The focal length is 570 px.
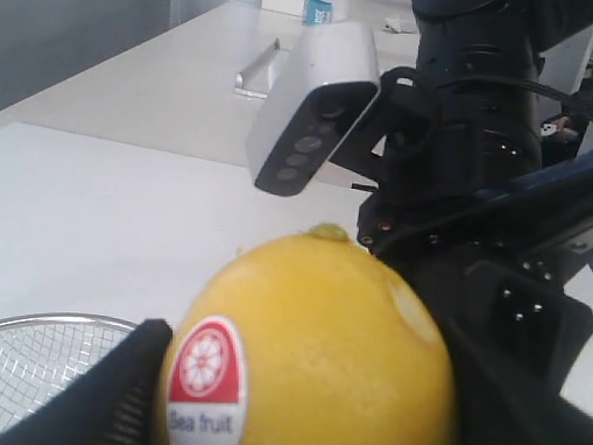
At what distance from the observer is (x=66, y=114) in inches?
35.48

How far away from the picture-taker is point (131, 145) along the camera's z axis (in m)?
0.823

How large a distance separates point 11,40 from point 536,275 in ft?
4.340

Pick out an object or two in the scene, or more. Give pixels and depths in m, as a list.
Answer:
- sticker (205, 394): 0.085 m

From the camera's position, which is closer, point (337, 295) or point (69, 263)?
point (337, 295)

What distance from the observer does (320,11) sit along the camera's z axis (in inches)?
69.55

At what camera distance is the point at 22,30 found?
127.1 centimetres

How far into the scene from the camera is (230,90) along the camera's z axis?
1102 millimetres

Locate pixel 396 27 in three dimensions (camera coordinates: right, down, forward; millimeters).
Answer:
(336, -655, 1913)

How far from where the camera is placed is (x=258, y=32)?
163.2 centimetres

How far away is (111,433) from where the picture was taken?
0.082m

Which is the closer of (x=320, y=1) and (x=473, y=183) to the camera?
(x=473, y=183)

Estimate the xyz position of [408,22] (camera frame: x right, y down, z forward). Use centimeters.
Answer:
(39.2, -70.1, 199.9)

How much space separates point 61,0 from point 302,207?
1009mm

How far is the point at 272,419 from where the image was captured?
8.1 centimetres

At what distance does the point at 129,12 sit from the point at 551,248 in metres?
1.677

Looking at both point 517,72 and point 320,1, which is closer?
point 517,72
